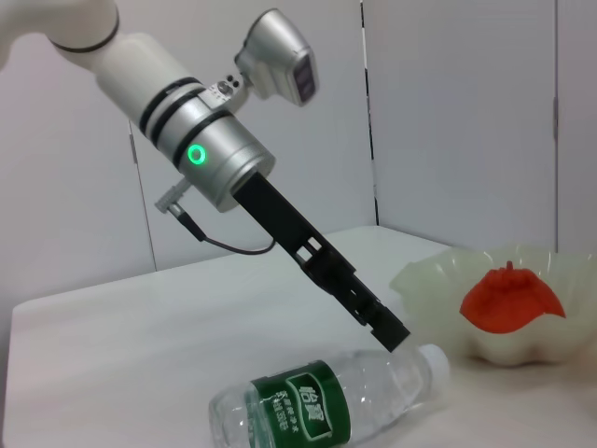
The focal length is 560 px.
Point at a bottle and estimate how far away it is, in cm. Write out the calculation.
Pixel: (339, 400)
Edges: (212, 433), (449, 373)
Span in the image = √((449 − 212)² + (433 − 373)²) = 244 px
Real span ≈ 18.0 cm
Depth = focal length × real span / span in the image = 560 × 18.0 / 244 = 41.3 cm
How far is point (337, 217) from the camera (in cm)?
100.0
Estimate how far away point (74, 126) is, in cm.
80.4
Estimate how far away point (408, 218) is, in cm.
93.8
